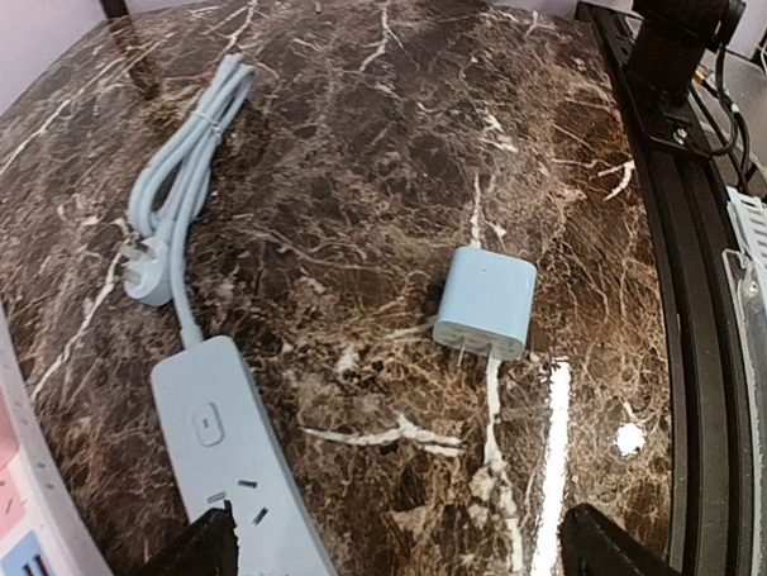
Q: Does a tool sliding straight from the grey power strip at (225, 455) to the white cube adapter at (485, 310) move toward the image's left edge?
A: no
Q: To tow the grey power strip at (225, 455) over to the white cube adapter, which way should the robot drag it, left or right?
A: right
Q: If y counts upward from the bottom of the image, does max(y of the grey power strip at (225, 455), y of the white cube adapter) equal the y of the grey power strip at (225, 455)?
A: no
